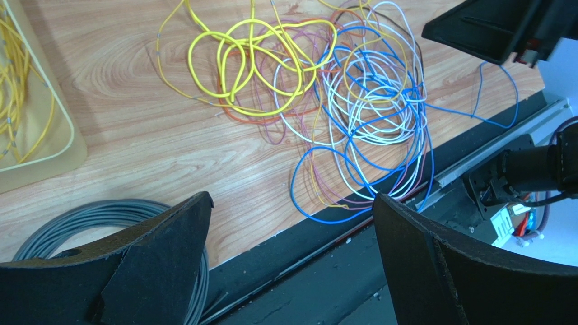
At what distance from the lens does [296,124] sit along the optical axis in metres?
0.289

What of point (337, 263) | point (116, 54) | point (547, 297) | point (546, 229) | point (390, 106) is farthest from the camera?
point (546, 229)

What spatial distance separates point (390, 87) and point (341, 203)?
156 millimetres

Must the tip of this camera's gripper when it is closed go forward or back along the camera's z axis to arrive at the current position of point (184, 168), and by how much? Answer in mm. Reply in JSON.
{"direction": "forward", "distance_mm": 86}

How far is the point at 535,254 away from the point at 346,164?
1.209ft

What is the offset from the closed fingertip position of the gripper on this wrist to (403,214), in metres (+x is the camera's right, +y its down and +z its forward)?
(0.043, 0.000, -0.037)

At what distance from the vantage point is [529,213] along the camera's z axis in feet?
1.483

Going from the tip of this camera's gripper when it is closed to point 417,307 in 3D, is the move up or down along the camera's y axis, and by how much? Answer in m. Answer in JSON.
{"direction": "down", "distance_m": 0.029}

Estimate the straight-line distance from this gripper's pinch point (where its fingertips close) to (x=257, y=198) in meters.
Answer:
0.116

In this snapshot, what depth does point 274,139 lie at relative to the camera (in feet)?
0.907

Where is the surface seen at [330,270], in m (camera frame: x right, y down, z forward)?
(0.036, 0.101, 0.281)

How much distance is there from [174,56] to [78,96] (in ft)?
0.256

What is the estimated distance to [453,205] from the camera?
1.238 ft

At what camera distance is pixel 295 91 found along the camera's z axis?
0.918ft

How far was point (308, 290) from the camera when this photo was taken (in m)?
0.267

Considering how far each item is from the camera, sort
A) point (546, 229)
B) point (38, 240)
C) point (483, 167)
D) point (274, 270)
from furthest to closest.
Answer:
point (546, 229) → point (483, 167) → point (274, 270) → point (38, 240)

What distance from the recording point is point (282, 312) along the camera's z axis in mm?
252

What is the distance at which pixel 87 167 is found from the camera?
8.11 inches

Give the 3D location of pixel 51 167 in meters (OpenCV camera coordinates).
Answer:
(-0.141, 0.001, 0.168)

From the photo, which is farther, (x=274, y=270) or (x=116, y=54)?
(x=274, y=270)

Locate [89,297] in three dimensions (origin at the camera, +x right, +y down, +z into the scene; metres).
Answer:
(-0.043, 0.028, 0.061)

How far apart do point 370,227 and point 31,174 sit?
0.281 meters

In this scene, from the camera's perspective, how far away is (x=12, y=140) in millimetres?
177

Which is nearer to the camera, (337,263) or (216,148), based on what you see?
(216,148)

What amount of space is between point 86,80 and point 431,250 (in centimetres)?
24.7

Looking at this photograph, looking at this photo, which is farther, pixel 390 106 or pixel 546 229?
pixel 546 229
